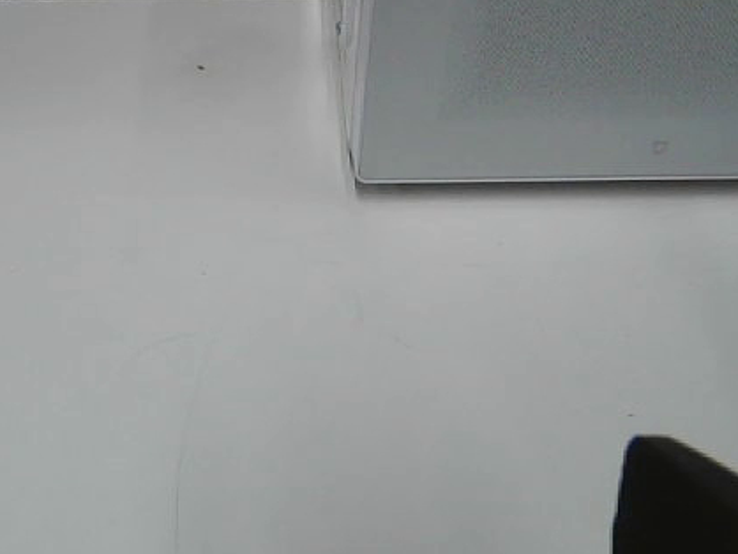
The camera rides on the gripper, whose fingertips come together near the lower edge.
1. Approach-axis distance from fingertips to the microwave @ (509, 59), please.
Roughly 387 mm.
2. how far to strafe and how far to raise or lower to aim at the microwave
Right: 131 mm, then up: 37 mm.
